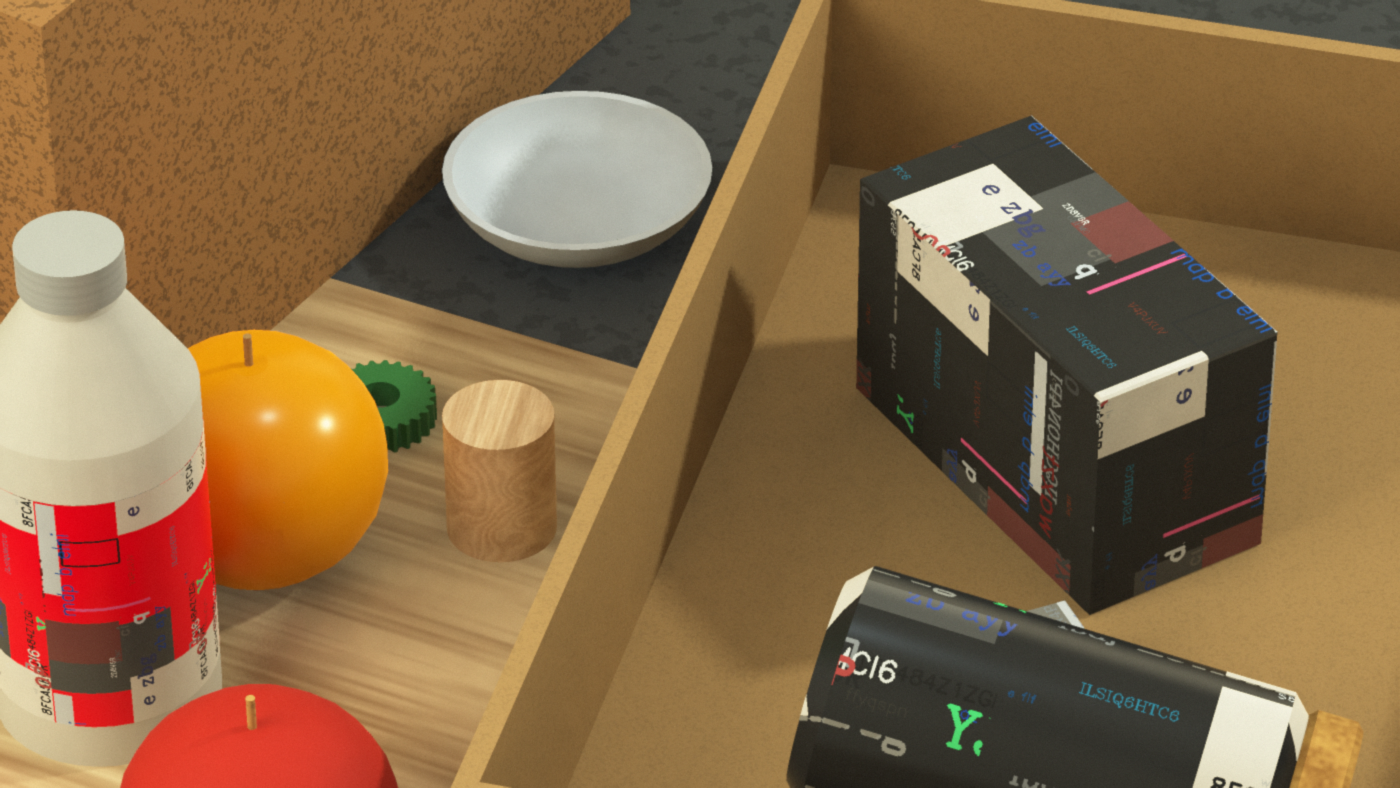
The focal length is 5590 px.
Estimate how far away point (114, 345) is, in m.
1.51
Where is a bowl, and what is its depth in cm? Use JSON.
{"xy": [577, 177], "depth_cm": 179.9}
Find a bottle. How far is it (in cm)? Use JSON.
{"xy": [98, 505], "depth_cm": 152.4}
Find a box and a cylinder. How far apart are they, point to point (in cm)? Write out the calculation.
Box: pixel (1064, 362), depth ≈ 159.1 cm
Cylinder: pixel (500, 470), depth ≈ 163.1 cm
Offset in the image plane ≈ 16.5 cm
Depth offset = 163.1 - 159.1 = 4.0 cm
Straight-line distance = √(offset in the image plane² + depth offset²) = √(16.5² + 4.0²) = 17.0 cm
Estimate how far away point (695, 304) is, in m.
1.64
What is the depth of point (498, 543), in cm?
164.8
